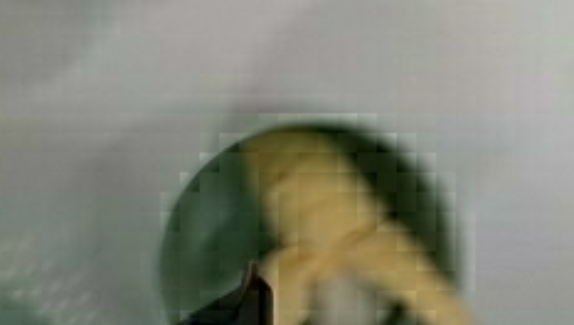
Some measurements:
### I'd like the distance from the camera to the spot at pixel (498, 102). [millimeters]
roughly 356 millimeters

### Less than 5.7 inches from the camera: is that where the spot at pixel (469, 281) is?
no

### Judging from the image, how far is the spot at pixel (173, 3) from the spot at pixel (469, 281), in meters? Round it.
roughly 0.19 meters

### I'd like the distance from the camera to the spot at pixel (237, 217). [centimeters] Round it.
roughly 36 centimeters

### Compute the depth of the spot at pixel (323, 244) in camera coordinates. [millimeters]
roughly 329 millimeters

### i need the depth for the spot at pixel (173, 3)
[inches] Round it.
roughly 15 inches

